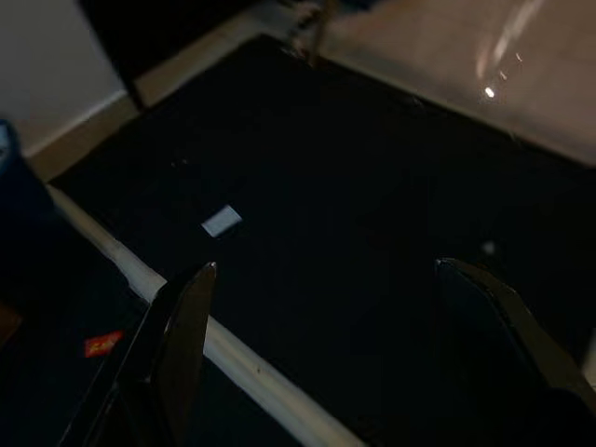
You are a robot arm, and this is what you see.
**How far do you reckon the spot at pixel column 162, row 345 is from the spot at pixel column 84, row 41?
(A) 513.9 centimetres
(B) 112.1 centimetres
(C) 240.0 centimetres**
(B) 112.1 centimetres

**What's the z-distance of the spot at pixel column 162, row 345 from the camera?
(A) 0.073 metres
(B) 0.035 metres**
(A) 0.073 metres

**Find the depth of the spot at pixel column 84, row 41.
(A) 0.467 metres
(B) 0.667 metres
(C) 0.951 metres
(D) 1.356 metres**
(C) 0.951 metres

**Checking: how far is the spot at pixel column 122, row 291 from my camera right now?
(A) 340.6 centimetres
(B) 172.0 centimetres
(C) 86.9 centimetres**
(C) 86.9 centimetres

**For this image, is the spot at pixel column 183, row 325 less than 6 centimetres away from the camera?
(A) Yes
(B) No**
(B) No

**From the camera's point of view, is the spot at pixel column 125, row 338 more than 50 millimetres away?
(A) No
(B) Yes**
(B) Yes

